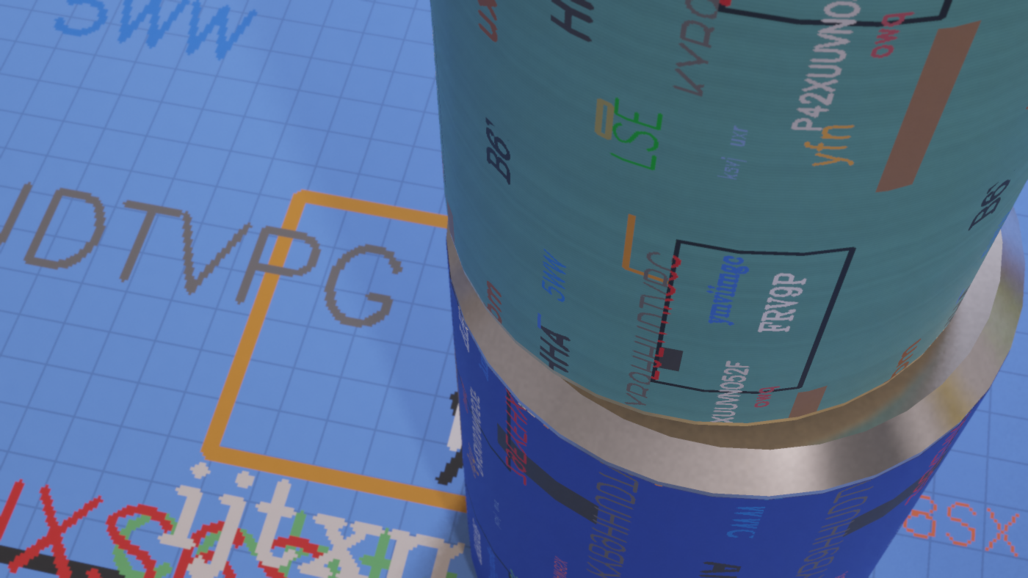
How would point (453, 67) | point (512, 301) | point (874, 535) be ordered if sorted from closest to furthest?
point (453, 67), point (512, 301), point (874, 535)

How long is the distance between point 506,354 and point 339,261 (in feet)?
0.458

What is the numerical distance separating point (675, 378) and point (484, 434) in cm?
4.9

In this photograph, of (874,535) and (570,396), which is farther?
(874,535)

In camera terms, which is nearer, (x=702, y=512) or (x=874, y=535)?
(x=702, y=512)

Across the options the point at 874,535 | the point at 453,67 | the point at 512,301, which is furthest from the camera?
the point at 874,535

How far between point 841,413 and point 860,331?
0.076 ft

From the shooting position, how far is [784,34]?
0.101m

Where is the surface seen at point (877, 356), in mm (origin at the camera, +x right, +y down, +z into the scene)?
(39, 7, 150)

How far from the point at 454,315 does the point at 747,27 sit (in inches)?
3.44

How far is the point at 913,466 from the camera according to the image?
16.8 cm

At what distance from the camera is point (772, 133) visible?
111 mm

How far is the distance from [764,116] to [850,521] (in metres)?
0.081

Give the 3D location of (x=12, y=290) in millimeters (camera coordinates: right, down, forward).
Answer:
(-107, 0, 300)

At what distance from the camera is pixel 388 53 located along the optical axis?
333 millimetres

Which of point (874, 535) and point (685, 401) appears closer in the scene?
point (685, 401)

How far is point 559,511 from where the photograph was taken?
0.186 metres

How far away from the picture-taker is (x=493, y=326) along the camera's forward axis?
0.560 feet

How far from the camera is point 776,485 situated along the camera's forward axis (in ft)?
0.530

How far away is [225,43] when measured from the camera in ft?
1.099

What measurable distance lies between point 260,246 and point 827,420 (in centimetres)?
17.2

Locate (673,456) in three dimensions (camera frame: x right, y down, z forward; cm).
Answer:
(1.8, 1.9, 16.2)

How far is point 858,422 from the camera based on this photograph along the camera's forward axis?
162mm
